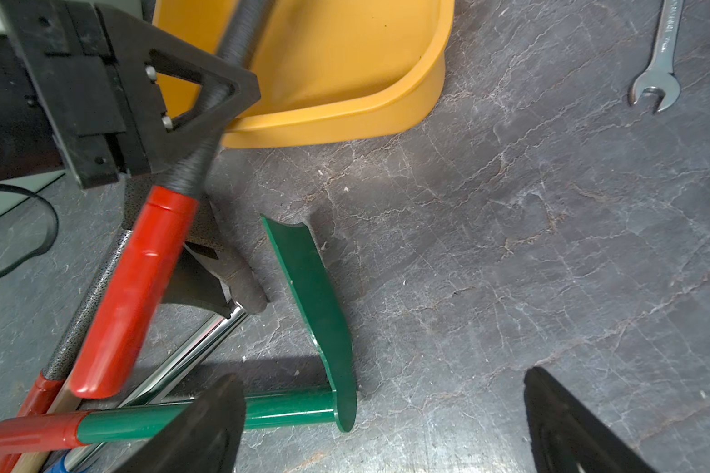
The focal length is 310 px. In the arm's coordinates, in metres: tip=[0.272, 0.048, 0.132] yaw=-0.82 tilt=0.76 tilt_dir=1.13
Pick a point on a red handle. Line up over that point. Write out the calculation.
Red handle: at (133, 291)
Going straight down, the gripper lands at: (443, 345)
Offset right in the picture ~ -0.137 m
Offset up in the picture ~ 0.031 m
Picture right, in the arm's axes = (cos(yaw), sin(yaw)) = (cos(-0.82), sin(-0.82)) = (0.682, -0.731)
Picture up, in the arm's axes = (-sin(yaw), cos(yaw)) = (0.731, 0.682)
Move = offset right * picture right + offset up * picture up = -0.137 * (0.682, -0.731) + 0.031 * (0.731, 0.682) = (-0.071, 0.121) m
Goal = tip + move = (0.272, 0.048) + (-0.071, 0.121) = (0.201, 0.169) m
Distance to move = sqrt((-0.071)**2 + 0.121**2) = 0.140 m
Lined up already (within 0.02 m)? 0.140 >= 0.02, so no
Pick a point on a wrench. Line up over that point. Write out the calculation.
Wrench: at (660, 56)
Going straight down, the gripper lands at: (443, 345)
Offset right in the picture ~ 0.143 m
Offset up in the picture ~ 0.168 m
Picture right, in the arm's axes = (cos(yaw), sin(yaw)) = (cos(-0.82), sin(-0.82)) = (0.682, -0.731)
Picture up, in the arm's axes = (-sin(yaw), cos(yaw)) = (0.731, 0.682)
Move = offset right * picture right + offset up * picture up = 0.143 * (0.682, -0.731) + 0.168 * (0.731, 0.682) = (0.220, 0.010) m
Goal = tip + move = (0.272, 0.048) + (0.220, 0.010) = (0.492, 0.058) m
Distance to move = sqrt(0.220**2 + 0.010**2) = 0.220 m
Lined up already (within 0.02 m)? 0.220 >= 0.02, so no
